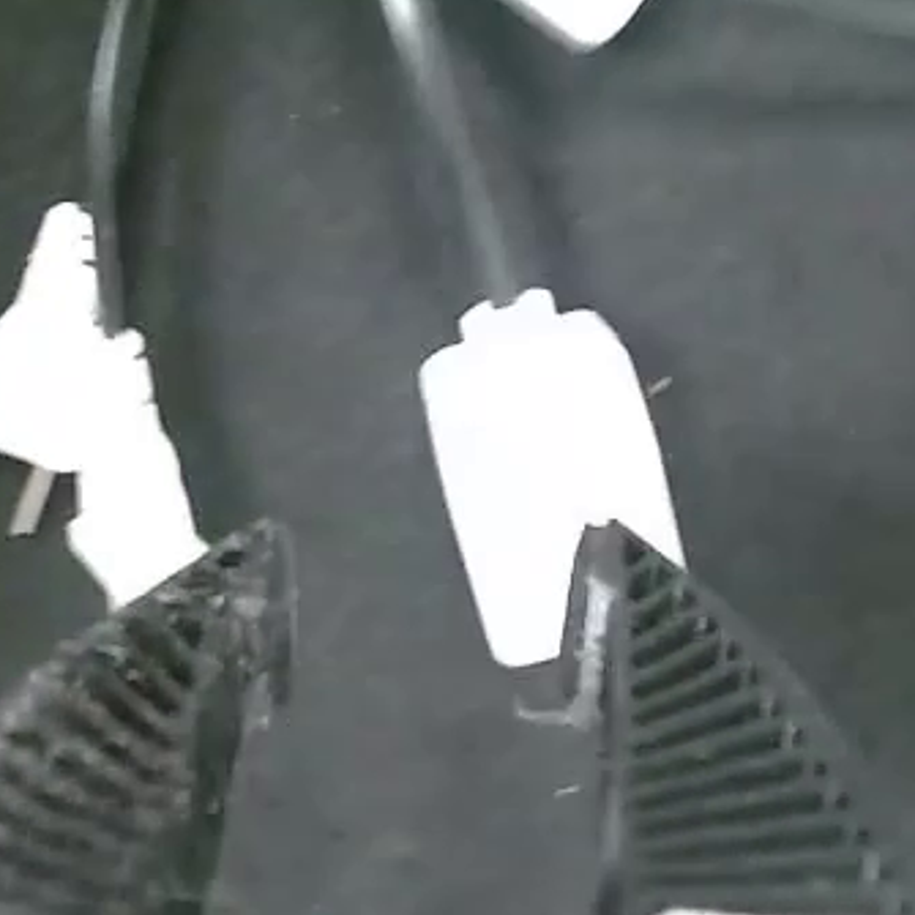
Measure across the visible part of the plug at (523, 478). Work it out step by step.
Physical size ≈ 3.5 cm
Edge pixels: (445, 501), (656, 442)
Size in the image = √((656 - 445)² + (501 - 442)²) = 219 px
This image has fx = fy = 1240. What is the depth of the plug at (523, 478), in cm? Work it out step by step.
Distance from the camera = focal length · physical size / size in the image = 1240 · 3.5 / 219 = 19.8 cm
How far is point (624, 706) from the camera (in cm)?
10.2
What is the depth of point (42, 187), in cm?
19.3
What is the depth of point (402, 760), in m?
0.22
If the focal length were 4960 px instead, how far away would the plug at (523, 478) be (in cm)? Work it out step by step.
Distance from the camera = focal length · physical size / size in the image = 4960 · 3.5 / 219 = 79.3 cm
